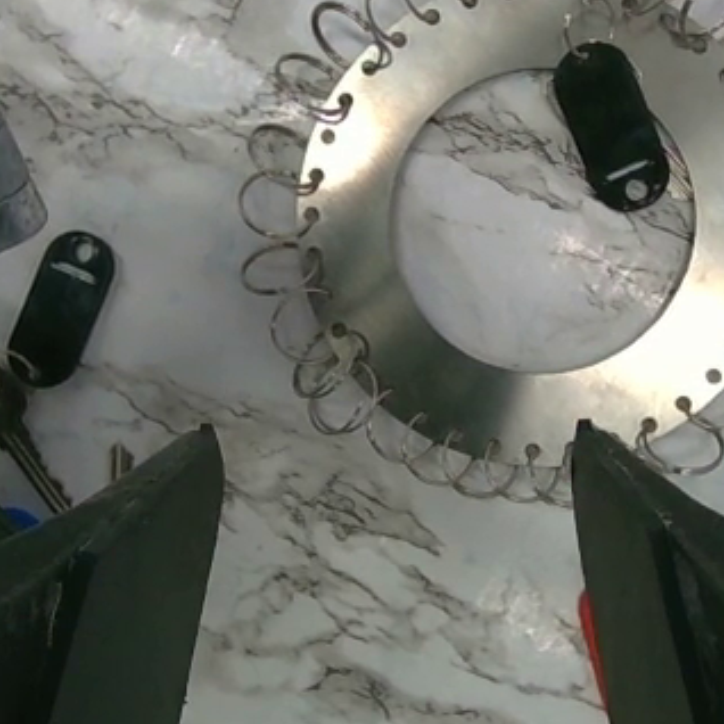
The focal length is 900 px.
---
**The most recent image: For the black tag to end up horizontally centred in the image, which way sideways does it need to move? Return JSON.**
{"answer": "left"}

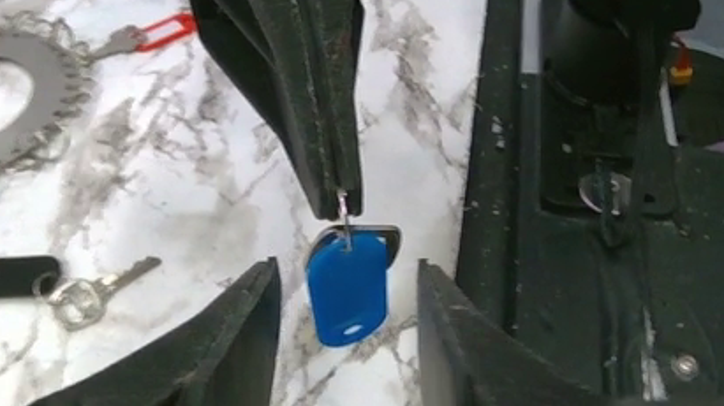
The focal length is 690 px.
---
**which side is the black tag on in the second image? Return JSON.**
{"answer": "left"}

